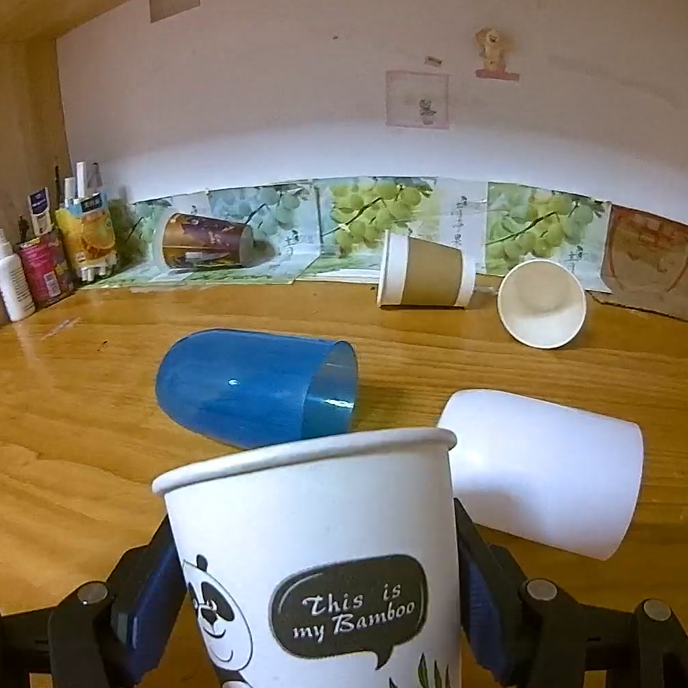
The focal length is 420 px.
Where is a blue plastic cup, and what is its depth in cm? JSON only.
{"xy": [250, 392], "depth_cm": 20.0}
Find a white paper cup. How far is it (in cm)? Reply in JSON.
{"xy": [332, 618], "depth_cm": 6.3}
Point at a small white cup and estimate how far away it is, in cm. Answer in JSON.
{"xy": [542, 302], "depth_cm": 29.2}
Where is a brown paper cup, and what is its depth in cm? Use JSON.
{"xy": [425, 272], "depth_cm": 34.1}
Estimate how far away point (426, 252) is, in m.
0.340
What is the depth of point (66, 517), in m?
0.198
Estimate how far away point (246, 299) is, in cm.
42.3
